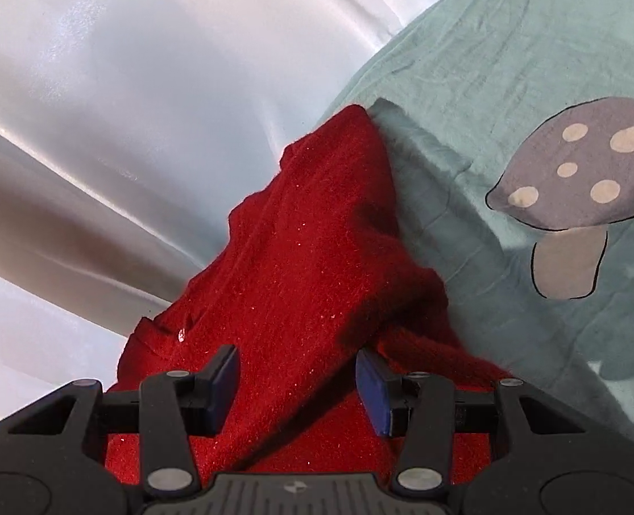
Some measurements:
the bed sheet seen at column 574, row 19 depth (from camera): 0.188 meters.
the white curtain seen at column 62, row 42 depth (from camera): 0.302 meters.
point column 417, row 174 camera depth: 0.245 meters.
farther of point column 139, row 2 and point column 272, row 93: Point column 272, row 93.
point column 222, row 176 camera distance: 0.439 meters.
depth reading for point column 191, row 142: 0.407 meters.
